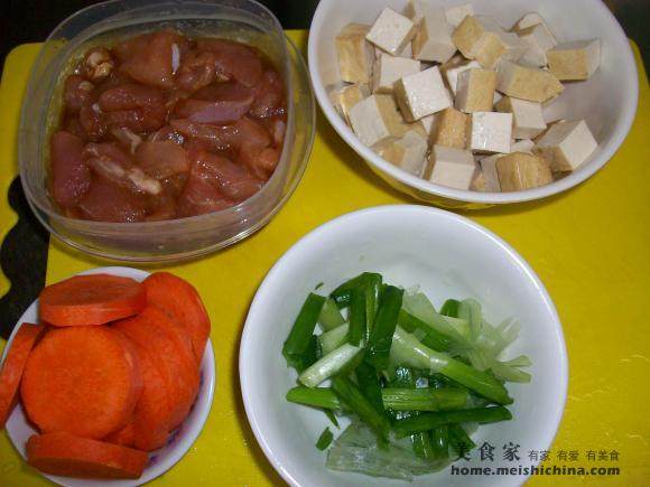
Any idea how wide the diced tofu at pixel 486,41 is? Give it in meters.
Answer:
0.019 metres
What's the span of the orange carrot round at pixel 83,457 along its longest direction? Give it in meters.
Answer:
0.039 metres
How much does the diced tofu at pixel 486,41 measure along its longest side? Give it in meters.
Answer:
0.029 metres
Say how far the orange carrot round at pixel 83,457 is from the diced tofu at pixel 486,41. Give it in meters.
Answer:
0.216 metres
